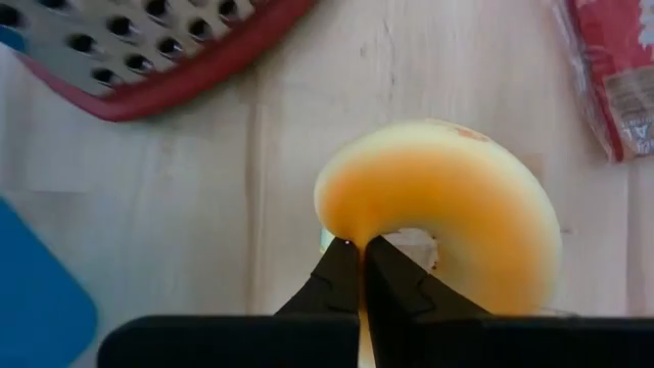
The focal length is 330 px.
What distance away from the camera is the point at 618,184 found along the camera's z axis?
0.521 ft

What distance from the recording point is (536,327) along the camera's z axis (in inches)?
1.37

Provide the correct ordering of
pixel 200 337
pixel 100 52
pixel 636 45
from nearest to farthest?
pixel 200 337, pixel 100 52, pixel 636 45

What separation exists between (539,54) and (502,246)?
0.121 metres

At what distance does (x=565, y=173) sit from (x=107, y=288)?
8.71 inches

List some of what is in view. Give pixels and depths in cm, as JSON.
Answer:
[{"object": "yellow-orange donut", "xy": [450, 205], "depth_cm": 8.8}]

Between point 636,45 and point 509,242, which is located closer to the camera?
point 509,242

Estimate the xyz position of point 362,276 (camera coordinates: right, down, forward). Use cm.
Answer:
(0.8, 2.3, 8.7)

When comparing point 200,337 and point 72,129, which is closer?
point 200,337

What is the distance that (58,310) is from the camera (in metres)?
0.146

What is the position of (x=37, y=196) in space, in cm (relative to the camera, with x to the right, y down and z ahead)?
(-13.3, 0.4, 14.9)

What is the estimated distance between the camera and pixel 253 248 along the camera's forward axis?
15.2 centimetres

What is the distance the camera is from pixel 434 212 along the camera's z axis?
0.091 metres

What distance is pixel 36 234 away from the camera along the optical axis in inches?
5.84

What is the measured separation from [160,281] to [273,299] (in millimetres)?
52

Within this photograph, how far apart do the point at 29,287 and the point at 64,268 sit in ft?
0.054

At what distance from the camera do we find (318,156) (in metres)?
0.154

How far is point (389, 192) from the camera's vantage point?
0.090 metres
